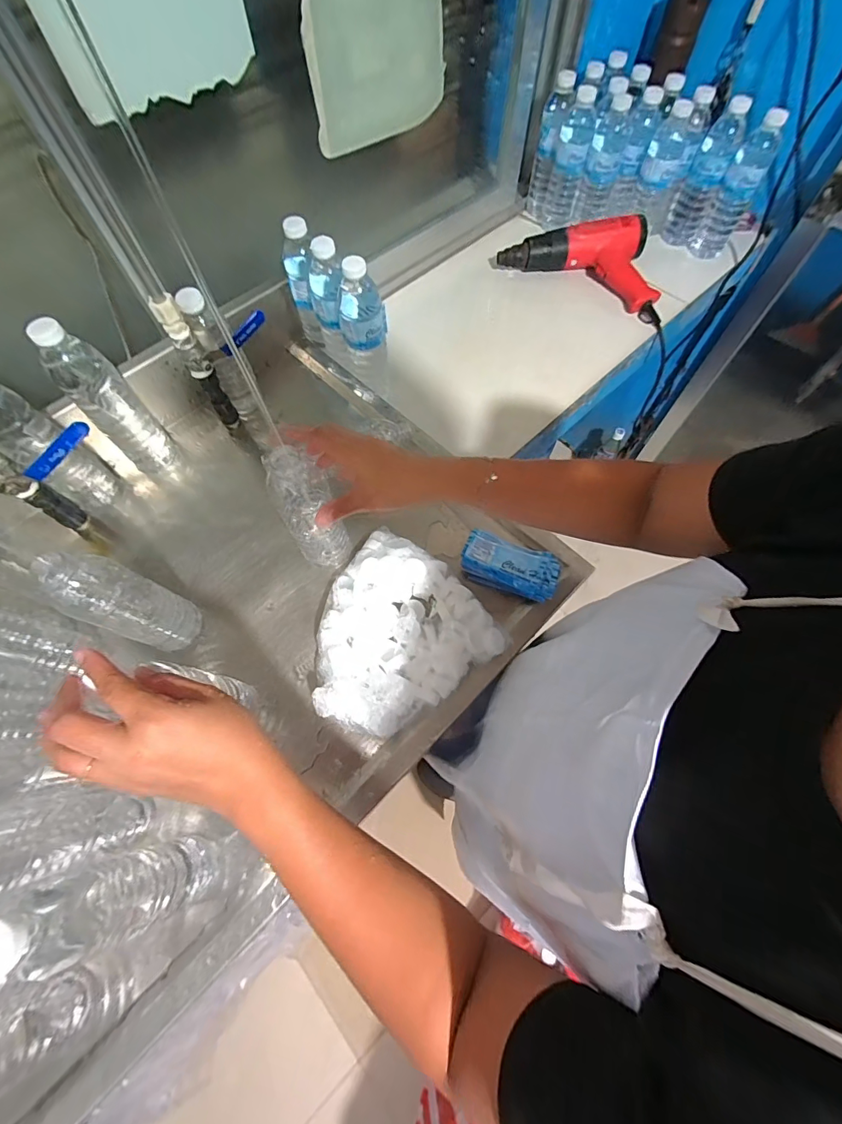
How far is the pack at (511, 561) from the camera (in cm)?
54.6
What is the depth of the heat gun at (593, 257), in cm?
80.6
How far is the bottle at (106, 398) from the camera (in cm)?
54.2
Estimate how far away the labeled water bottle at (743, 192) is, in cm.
77.4
